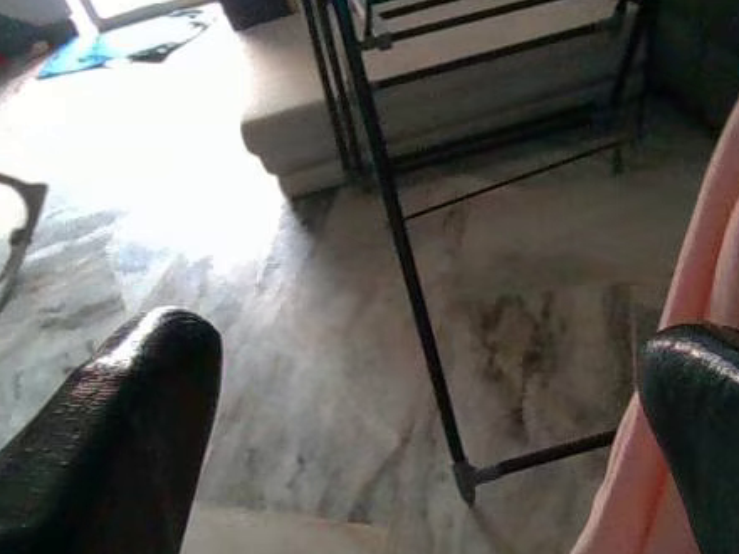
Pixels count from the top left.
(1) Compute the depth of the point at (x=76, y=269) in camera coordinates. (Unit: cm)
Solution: That's 144.1 centimeters.
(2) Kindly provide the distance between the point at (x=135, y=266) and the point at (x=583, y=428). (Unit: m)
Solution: Straight line: 0.939 meters.
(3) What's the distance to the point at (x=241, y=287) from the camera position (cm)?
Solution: Around 126.9 centimeters.
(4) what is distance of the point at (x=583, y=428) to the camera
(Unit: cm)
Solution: Roughly 88.3 centimeters from the viewpoint.
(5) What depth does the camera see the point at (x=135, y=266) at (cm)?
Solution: About 139.8 centimeters.
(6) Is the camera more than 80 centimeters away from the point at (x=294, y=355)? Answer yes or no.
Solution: yes
